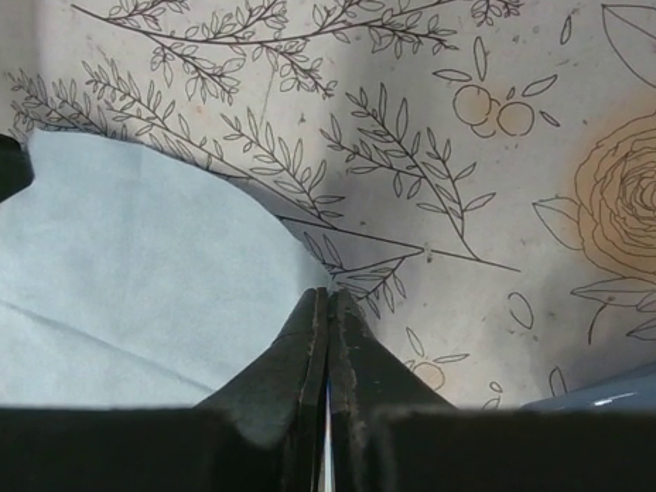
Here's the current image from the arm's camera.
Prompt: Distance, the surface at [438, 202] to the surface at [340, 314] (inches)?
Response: 2.0

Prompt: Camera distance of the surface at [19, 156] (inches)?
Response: 6.8

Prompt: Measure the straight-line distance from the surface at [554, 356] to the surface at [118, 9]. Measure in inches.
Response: 5.8

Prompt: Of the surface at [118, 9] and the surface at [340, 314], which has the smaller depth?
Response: surface at [340, 314]

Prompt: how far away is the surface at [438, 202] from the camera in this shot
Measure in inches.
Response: 6.1

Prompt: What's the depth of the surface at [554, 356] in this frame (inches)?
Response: 6.3

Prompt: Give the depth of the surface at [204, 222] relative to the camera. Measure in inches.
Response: 6.9

